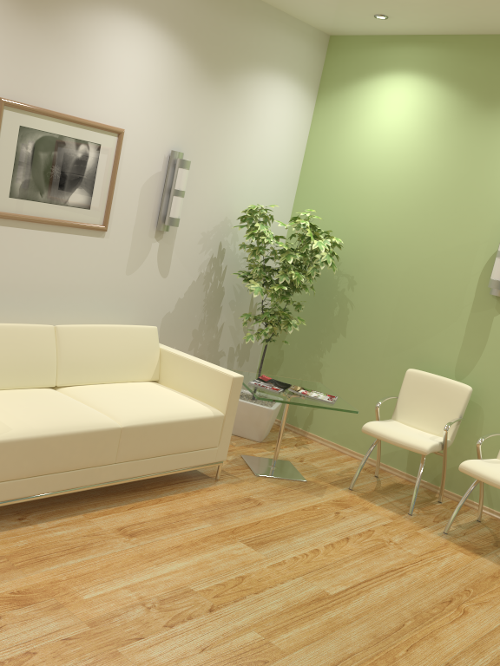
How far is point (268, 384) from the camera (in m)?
5.51
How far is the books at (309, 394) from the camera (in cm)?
547.3
